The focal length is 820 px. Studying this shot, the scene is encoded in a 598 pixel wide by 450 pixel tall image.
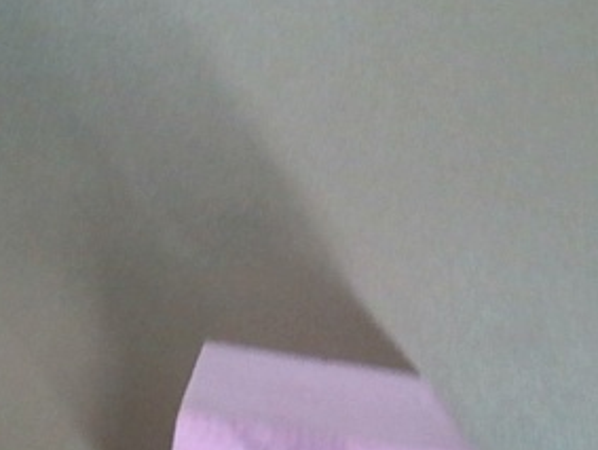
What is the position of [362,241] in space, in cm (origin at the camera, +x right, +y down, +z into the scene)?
(1.6, 0.5, 22.0)

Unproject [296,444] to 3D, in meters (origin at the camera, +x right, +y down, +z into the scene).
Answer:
(-0.001, 0.044, 0.161)

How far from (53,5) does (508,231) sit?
0.13 meters

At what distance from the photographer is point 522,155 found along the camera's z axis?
22.0 centimetres

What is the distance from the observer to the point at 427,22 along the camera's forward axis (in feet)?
0.71

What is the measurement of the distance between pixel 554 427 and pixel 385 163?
8.5 centimetres

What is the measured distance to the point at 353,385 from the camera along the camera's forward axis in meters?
0.20

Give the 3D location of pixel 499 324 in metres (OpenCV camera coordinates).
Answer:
(0.053, 0.027, 0.224)

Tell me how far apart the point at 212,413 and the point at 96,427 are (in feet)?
0.24

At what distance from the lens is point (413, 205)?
0.22 meters

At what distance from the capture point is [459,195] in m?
0.22

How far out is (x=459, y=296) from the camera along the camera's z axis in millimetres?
223

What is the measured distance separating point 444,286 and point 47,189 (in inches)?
4.28

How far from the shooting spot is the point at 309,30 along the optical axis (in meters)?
0.21

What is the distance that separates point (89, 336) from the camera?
0.22 metres

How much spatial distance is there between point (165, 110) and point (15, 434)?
0.327 ft

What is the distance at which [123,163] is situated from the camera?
21.6 cm
